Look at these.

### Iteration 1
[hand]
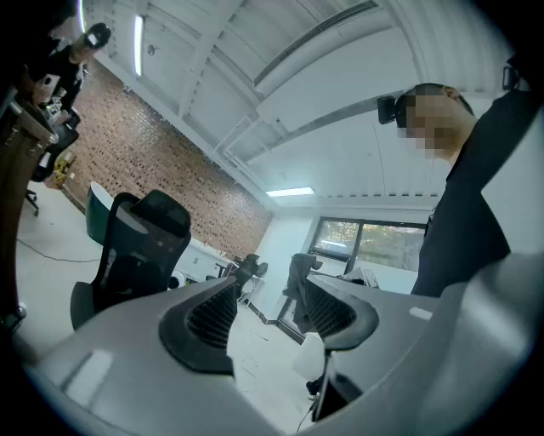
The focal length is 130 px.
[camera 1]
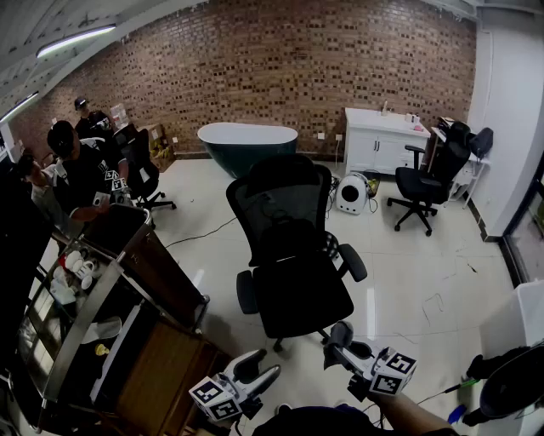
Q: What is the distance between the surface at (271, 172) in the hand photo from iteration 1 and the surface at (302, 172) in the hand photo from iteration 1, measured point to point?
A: roughly 2 feet

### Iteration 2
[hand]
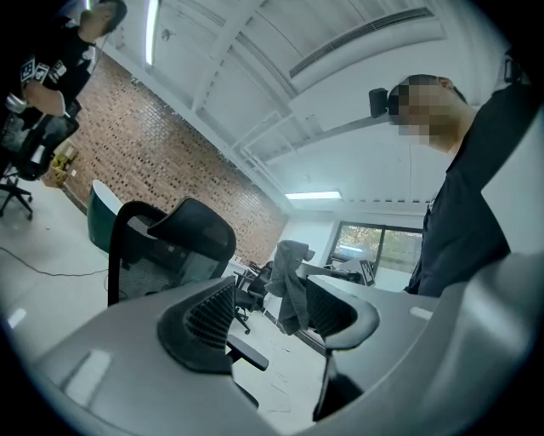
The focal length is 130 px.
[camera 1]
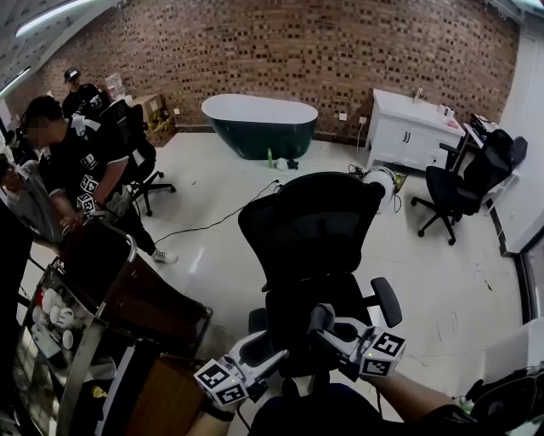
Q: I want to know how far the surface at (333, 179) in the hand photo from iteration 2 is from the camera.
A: It's 7 feet away.
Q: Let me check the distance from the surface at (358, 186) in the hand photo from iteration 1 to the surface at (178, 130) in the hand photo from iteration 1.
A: It's about 12 feet.
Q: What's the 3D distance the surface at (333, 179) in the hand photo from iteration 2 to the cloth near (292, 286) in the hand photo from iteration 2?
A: 8 feet or so.
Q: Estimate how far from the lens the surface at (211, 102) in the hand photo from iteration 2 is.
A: 6 feet.
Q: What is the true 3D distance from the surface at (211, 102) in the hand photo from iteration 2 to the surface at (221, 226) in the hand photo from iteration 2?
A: Looks like 8 feet.
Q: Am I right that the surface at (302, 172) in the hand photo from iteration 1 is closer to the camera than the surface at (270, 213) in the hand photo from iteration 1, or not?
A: yes
